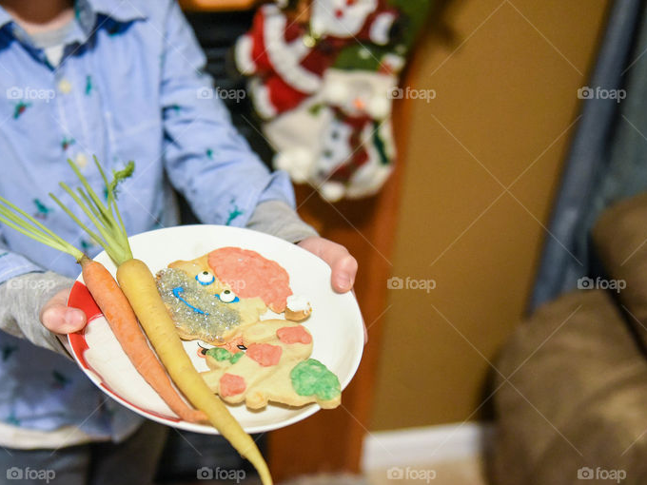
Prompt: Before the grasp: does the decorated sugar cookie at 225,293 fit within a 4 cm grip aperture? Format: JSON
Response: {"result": false}

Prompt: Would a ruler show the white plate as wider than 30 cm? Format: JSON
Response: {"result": false}

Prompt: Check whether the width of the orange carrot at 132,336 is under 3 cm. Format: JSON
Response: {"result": true}

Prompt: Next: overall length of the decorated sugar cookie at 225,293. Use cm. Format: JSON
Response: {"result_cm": 10.4}

